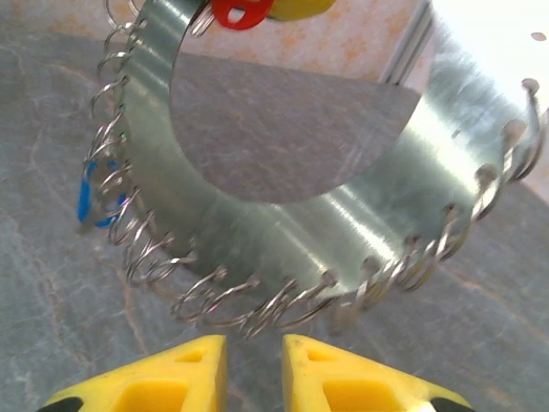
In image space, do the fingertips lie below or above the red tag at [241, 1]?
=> The fingertips appear below the red tag at [241, 1] in the picture.
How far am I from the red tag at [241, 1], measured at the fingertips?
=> Measured from the fingertips, the red tag at [241, 1] is 11.6 cm away.
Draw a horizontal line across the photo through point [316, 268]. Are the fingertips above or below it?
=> The fingertips appear below point [316, 268] in the photo.
